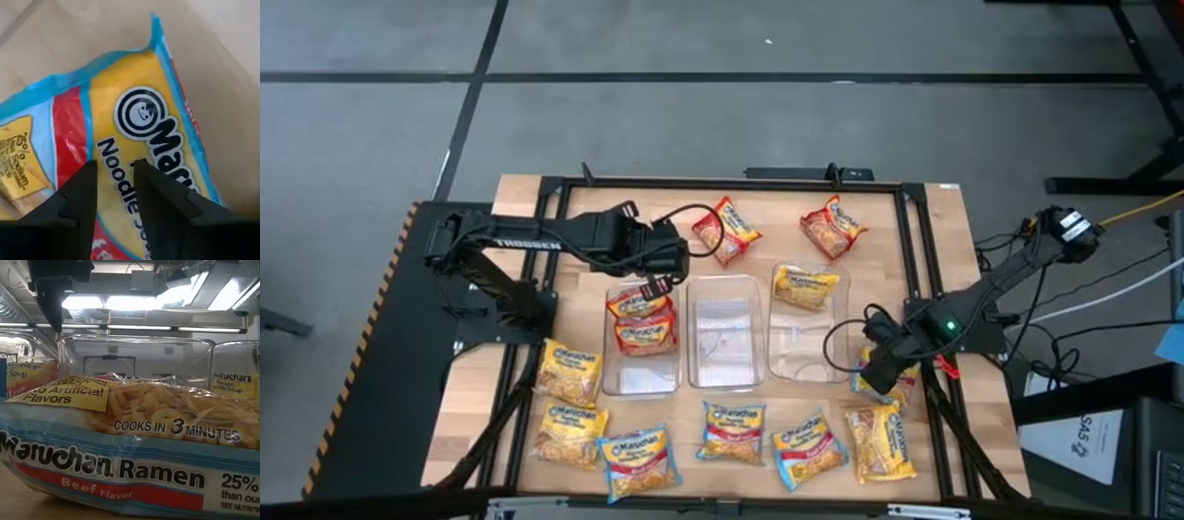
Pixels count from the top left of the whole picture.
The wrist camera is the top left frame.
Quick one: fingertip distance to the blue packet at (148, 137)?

~2.2 centimeters.

